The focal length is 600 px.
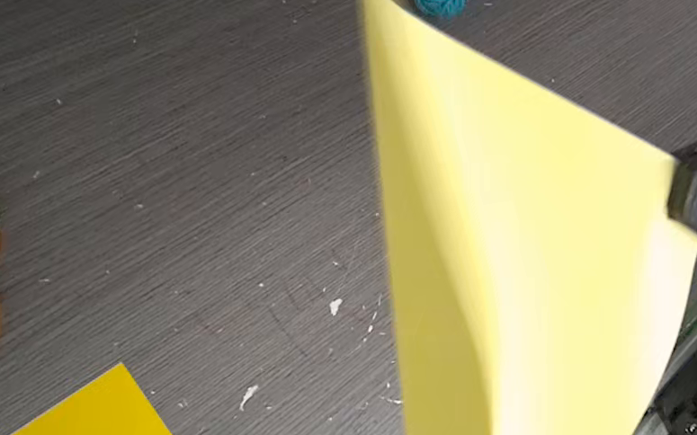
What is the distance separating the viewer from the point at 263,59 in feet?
1.44

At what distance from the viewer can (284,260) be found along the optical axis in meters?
0.41

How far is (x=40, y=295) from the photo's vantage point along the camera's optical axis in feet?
1.24

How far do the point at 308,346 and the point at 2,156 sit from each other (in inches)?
7.89

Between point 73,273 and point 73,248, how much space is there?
0.045 feet

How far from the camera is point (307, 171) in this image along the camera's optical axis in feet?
1.41

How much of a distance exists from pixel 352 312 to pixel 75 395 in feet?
0.54

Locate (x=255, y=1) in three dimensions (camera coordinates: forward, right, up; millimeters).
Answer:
(444, -58, 138)

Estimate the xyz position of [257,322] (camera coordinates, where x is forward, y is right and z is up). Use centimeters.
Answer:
(40.4, -5.3, -6.4)

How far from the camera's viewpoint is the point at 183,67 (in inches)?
16.65

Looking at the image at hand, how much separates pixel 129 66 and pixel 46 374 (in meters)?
0.18

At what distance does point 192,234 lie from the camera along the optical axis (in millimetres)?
404

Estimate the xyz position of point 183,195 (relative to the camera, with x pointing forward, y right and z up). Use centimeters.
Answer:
(40.8, -9.8, 1.2)

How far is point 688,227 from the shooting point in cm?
15.3

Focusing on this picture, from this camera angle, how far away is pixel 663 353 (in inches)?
6.04

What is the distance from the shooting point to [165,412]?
0.38 meters
